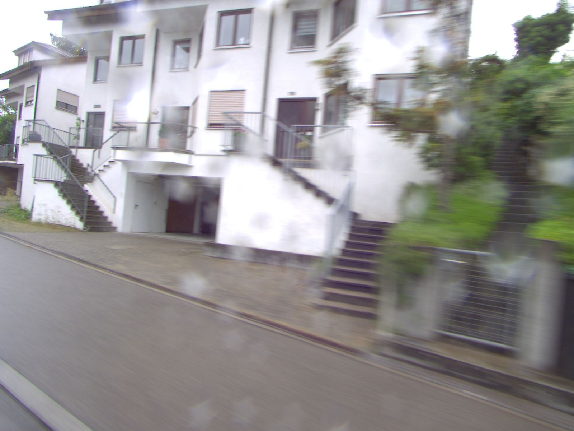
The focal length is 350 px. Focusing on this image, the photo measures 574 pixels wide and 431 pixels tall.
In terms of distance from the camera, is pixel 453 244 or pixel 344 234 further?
pixel 344 234

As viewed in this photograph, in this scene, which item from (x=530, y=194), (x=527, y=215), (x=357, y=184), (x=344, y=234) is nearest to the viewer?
(x=527, y=215)

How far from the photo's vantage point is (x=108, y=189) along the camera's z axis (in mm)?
14681

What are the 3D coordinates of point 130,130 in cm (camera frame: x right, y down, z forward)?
(-613, -321, 1430)

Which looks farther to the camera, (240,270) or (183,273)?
(240,270)

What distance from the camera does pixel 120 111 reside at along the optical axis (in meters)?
16.4

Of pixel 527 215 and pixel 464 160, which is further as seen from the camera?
pixel 464 160

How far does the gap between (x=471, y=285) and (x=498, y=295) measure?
36 centimetres

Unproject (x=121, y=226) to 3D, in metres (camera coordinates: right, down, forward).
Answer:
(-6.39, 0.40, 14.02)

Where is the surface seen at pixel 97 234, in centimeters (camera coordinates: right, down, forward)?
(-679, 66, 1304)

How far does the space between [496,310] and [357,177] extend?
612cm

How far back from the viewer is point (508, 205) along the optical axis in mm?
6402

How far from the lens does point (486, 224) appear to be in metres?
5.62

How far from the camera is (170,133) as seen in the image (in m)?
13.7

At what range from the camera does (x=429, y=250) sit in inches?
153

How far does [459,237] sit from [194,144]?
431 inches

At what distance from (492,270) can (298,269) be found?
4297mm

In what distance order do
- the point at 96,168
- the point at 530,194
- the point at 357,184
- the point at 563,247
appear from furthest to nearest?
1. the point at 96,168
2. the point at 357,184
3. the point at 530,194
4. the point at 563,247

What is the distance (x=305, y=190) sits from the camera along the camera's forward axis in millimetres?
8723

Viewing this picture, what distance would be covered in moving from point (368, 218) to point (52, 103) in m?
26.6

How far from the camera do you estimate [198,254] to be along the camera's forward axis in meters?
9.61

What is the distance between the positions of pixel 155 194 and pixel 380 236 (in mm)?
11121

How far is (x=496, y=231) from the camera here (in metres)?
5.76
